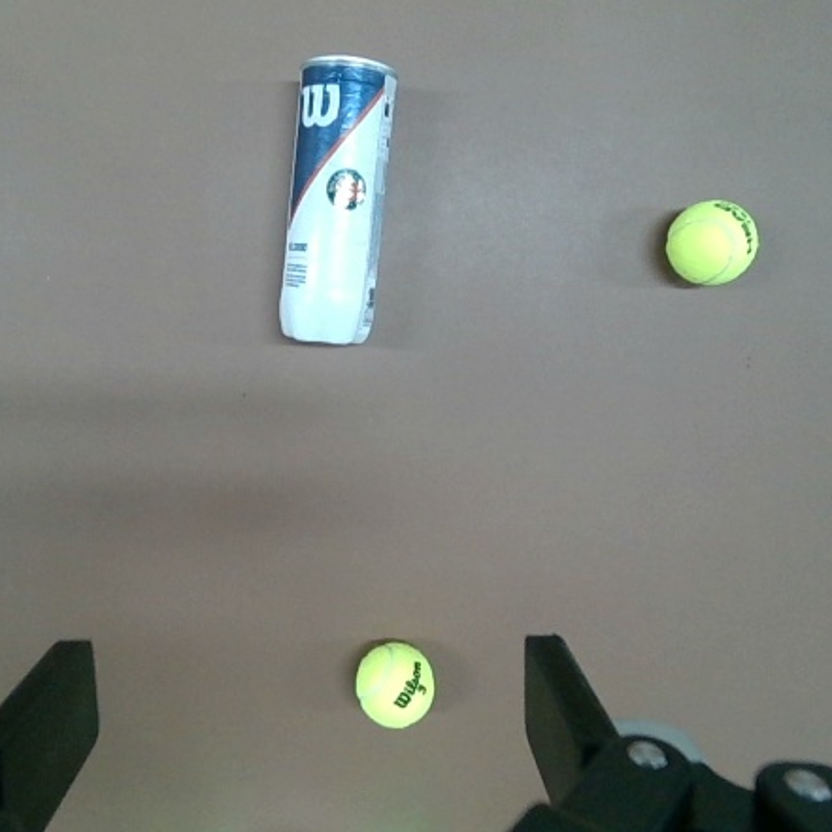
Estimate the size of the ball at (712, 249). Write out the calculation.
Real size ≈ 6.5 cm
Opposite edges: (712, 200), (712, 283)
Size in pixels = 283 - 200 = 83 px
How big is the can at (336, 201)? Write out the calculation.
Real size ≈ 20.6 cm
Opposite edges: (324, 341), (350, 57)
Size in pixels = √((350 - 324)² + (341 - 57)²) = 285 px
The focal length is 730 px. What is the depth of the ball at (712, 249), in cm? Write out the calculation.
Depth = focal length × real size / size in pixels = 730 × 6.5 / 83 = 57.2 cm
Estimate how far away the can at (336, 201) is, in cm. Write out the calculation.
Depth = focal length × real size / size in pixels = 730 × 20.6 / 285 = 52.8 cm
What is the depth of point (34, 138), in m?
0.601
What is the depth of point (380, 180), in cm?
55.6
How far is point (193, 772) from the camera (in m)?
0.683
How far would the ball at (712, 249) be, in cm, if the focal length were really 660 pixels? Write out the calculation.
Depth = focal length × real size / size in pixels = 660 × 6.5 / 83 = 51.7 cm
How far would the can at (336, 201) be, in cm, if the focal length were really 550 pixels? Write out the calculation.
Depth = focal length × real size / size in pixels = 550 × 20.6 / 285 = 39.8 cm
